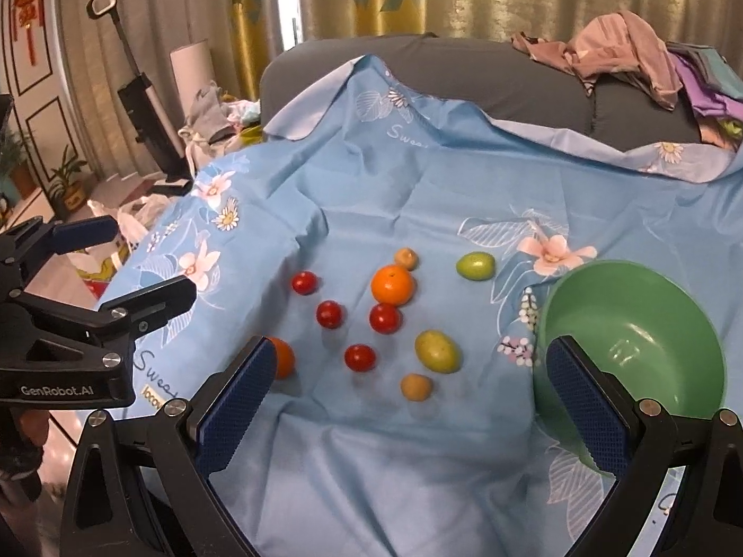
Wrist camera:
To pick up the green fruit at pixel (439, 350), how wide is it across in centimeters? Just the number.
4.9

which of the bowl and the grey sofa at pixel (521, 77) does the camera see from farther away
grey sofa

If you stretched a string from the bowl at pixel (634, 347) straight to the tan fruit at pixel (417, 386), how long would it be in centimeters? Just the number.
24.1

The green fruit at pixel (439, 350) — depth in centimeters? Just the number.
28.2

